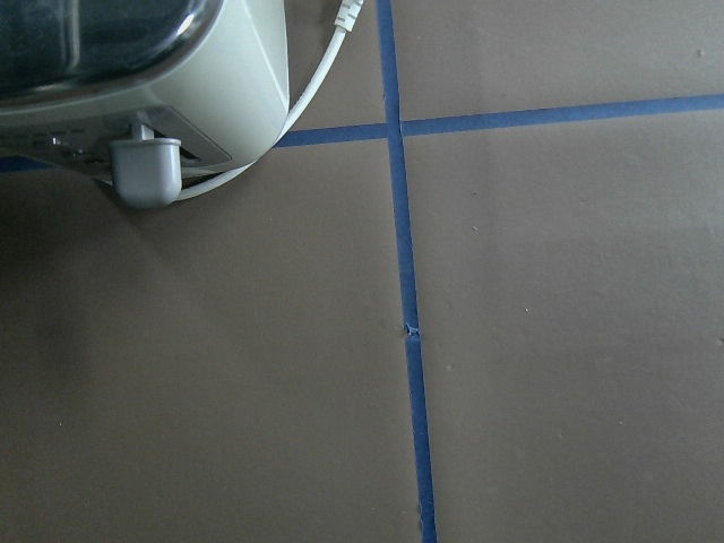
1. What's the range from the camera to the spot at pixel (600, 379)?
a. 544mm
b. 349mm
b
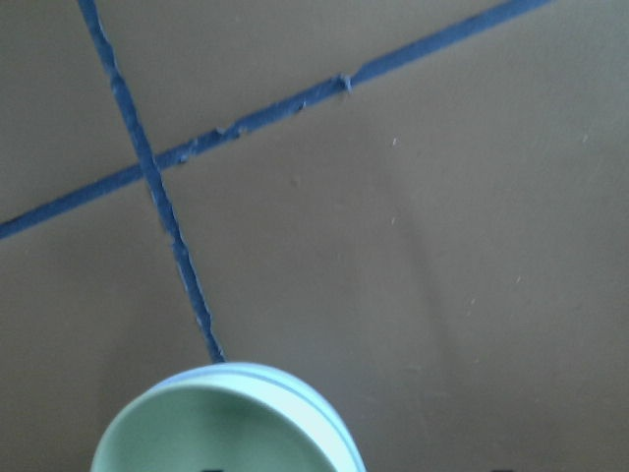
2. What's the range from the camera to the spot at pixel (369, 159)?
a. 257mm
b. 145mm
a
